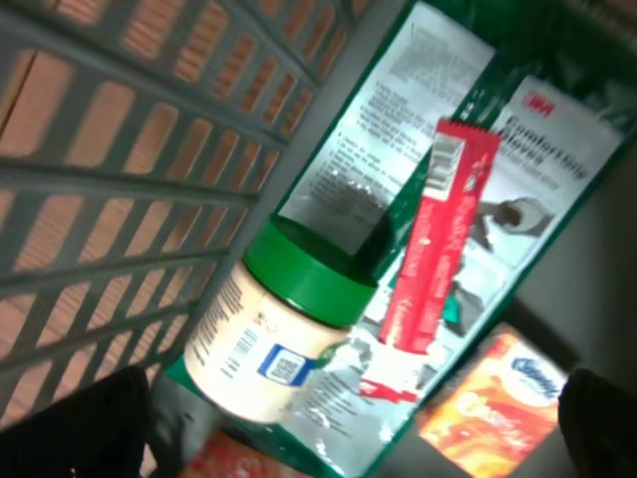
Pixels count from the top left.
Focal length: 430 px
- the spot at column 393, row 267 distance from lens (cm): 23.9
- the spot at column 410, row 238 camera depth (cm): 22.8
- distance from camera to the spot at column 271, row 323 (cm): 18.9
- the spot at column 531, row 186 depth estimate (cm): 21.8
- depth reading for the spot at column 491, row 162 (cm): 21.9
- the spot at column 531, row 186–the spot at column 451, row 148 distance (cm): 4.7
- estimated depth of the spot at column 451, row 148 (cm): 22.1
